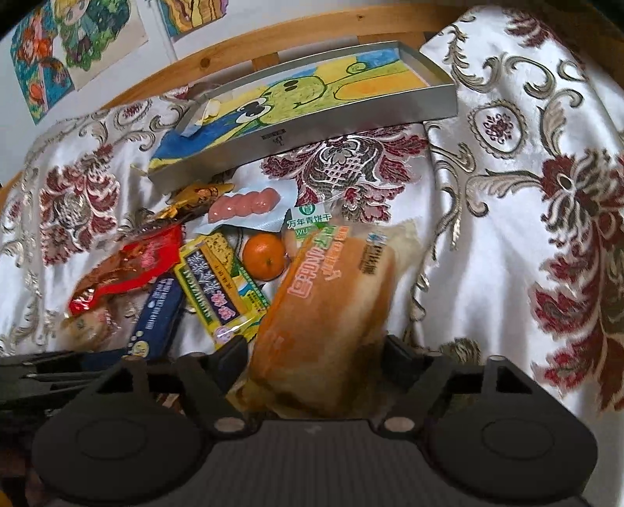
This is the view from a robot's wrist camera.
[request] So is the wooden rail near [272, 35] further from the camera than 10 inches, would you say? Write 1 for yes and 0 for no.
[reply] 1
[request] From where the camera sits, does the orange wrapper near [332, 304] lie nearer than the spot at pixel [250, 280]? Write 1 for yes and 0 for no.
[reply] 1
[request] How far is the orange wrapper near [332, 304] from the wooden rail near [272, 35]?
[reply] About 492 millimeters apart.
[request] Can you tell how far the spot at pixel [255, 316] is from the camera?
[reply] The spot at pixel [255, 316] sits about 203 millimeters away.
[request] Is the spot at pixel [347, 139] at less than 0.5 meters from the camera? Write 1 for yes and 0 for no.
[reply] 1
